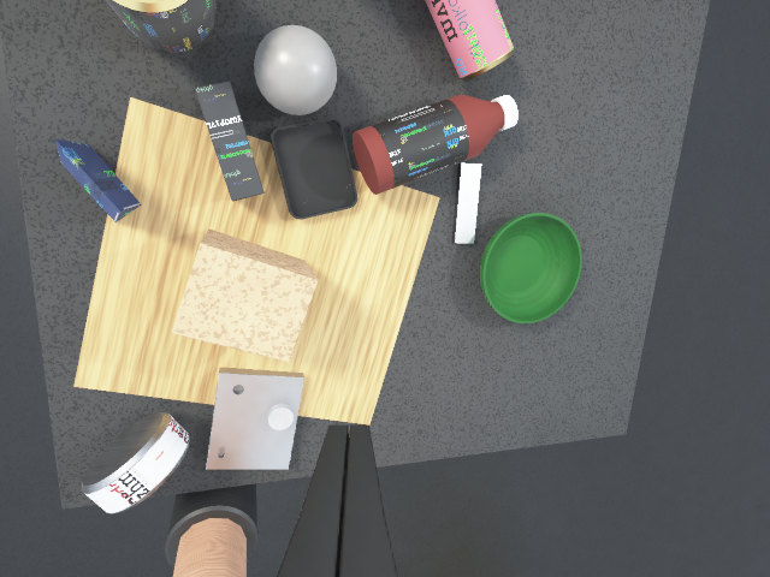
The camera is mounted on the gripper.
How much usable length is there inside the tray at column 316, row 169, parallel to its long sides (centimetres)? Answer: 8cm.
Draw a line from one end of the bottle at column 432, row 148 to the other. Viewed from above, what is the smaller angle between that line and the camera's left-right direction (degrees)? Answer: 19°.
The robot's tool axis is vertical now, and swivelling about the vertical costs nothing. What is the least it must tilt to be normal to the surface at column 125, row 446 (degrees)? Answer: 90°.
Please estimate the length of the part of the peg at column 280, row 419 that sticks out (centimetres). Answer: 1cm.
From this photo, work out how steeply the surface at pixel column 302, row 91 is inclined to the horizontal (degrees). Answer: 37°.
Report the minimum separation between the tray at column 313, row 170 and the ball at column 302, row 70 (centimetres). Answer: 1cm.
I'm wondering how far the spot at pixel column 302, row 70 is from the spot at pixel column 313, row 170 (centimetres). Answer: 10cm.
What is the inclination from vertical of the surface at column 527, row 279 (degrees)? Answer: 90°.
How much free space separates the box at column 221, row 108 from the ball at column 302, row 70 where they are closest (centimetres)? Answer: 2cm.
